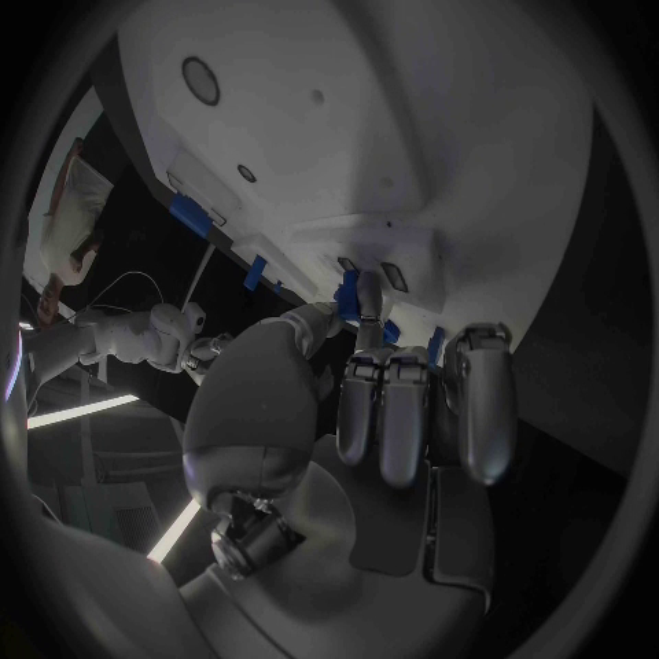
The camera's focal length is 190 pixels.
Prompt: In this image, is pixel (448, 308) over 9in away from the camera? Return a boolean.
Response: false

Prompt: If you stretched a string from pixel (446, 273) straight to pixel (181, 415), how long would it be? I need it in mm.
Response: 1600

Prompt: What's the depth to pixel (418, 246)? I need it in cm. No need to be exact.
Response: 7

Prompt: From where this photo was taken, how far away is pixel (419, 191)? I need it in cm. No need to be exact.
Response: 5

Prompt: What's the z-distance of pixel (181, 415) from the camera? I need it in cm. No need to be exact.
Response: 105

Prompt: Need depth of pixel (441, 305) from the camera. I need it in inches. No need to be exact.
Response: 4

